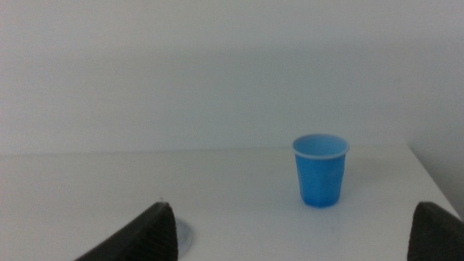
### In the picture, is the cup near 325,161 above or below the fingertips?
Above.

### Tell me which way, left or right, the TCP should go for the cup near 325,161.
Right.

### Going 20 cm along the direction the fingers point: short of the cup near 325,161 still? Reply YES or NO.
YES.

